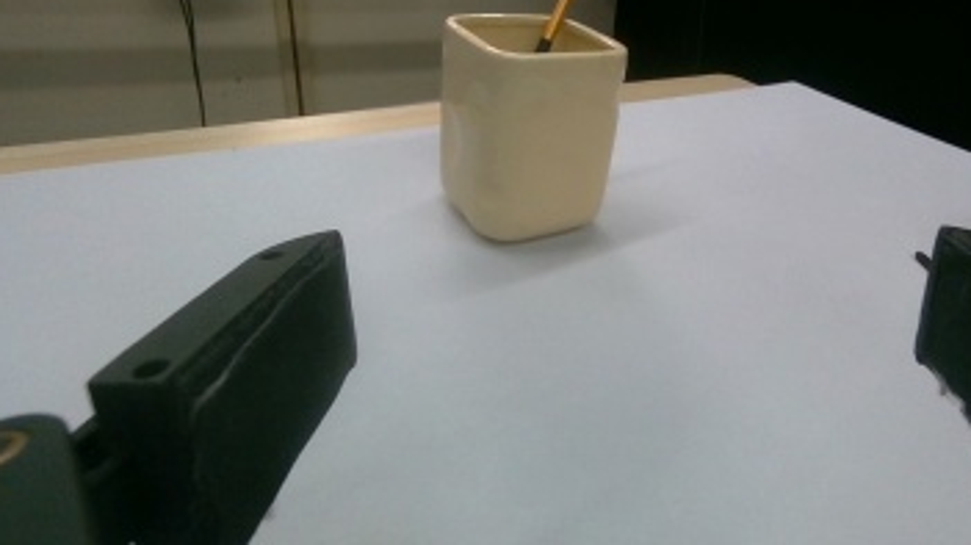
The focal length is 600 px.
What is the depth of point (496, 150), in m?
0.301
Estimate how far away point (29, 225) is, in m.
0.296
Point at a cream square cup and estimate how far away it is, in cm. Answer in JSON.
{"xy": [529, 103], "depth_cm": 28.9}
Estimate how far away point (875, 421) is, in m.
0.252
